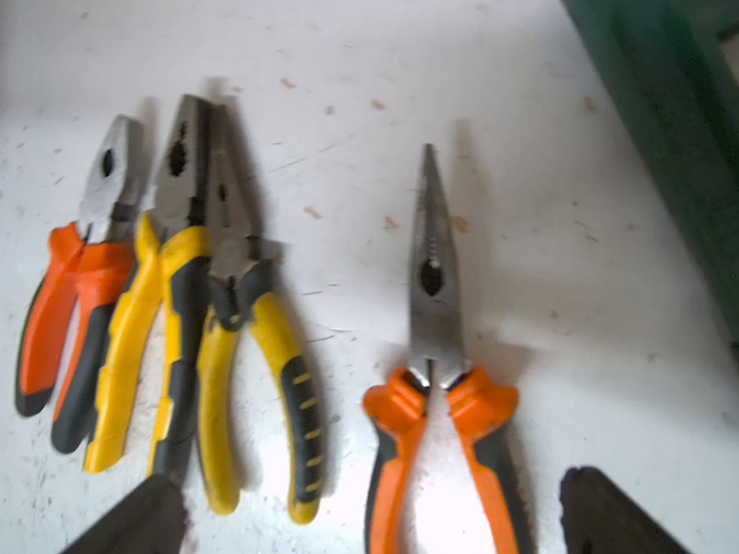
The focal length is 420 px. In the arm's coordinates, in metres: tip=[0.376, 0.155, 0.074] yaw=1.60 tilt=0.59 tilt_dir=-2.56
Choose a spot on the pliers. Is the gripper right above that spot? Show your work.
Pliers: at (439, 369)
Where the gripper would land: (412, 431)
Gap right in the picture ≈ 0.009 m
Gap up in the picture ≈ 0.019 m
Picture right, in the arm's axes = (cos(yaw), sin(yaw)) = (cos(1.60), sin(1.60)) = (-0.029, 1.000)
Picture up, in the arm's axes = (-sin(yaw), cos(yaw)) = (-1.000, -0.029)
Move = gap right × picture right + gap up × picture up = 0.009 × (-0.029, 1.000) + 0.019 × (-1.000, -0.029) = (-0.019, 0.008) m
Goal = tip + move = (0.376, 0.155) + (-0.019, 0.008) = (0.357, 0.163) m
Length of the move = √((-0.019)² + 0.008²) = 0.021 m
Lined up (within 0.02 m)? 0.021 ≥ 0.02, so no
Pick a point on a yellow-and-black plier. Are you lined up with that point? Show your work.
Yellow-and-black plier: at (241, 268)
Where the gripper would land: (412, 431)
Gap right in the picture ≈ -0.073 m
Gap up in the picture ≈ 0.050 m
Picture right, in the arm's axes = (cos(yaw), sin(yaw)) = (cos(1.60), sin(1.60)) = (-0.029, 1.000)
Picture up, in the arm's axes = (-sin(yaw), cos(yaw)) = (-1.000, -0.029)
Move = gap right × picture right + gap up × picture up = -0.073 × (-0.029, 1.000) + 0.050 × (-1.000, -0.029) = (-0.048, -0.074) m
Goal = tip + move = (0.376, 0.155) + (-0.048, -0.074) = (0.328, 0.081) m
Length of the move = √((-0.048)² + (-0.074)²) = 0.088 m
Lined up (within 0.02 m)? 0.088 ≥ 0.02, so no
